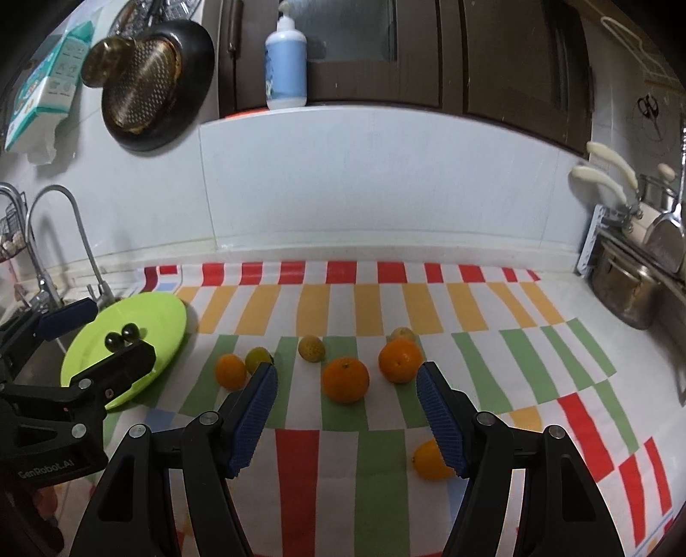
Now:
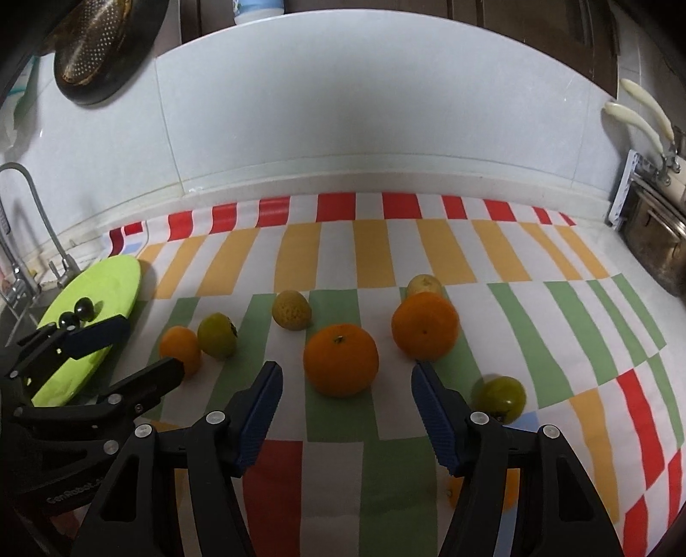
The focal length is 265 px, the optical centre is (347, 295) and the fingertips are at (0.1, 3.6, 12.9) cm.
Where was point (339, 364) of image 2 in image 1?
[345, 381]
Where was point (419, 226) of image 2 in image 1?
[403, 289]
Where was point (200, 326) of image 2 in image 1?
[248, 355]
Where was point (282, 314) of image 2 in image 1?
[306, 350]
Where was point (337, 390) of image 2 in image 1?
[343, 398]
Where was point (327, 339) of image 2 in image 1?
[337, 366]
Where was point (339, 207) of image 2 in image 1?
[344, 272]
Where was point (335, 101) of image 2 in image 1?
[344, 187]
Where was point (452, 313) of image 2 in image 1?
[419, 353]
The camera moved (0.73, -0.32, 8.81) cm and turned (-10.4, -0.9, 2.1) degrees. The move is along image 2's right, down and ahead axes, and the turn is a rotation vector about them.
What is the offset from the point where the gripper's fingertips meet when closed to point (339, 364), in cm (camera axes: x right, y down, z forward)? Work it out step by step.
Match in image 1: (345, 381)
Lens distortion: too large to triangulate
Depth: about 12.8 cm
Right of the camera = (x - centre x) * depth / focal length = (339 - 347) * 12.8 / 265 = -0.4 cm
Down from the camera = (y - centre y) * depth / focal length = (364 - 295) * 12.8 / 265 = 3.3 cm
From the fingertips = (right, down, depth) - fingertips = (-0.4, 3.3, 12.8) - (0.1, 3.6, 12.9) = (-0.5, -0.3, -0.1) cm
Between the fingers? yes
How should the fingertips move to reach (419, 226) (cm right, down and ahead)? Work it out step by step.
Match in image 1: (403, 289)
Lens distortion: too large to triangulate
Depth: about 26.9 cm
Right of the camera: about 7.7 cm
Down from the camera: about -7.3 cm
From the fingertips = (right, down, depth) - fingertips = (7.7, -7.3, 26.9) - (0.1, 3.6, 12.9) = (7.6, -10.9, 14.0) cm
Between the fingers? no
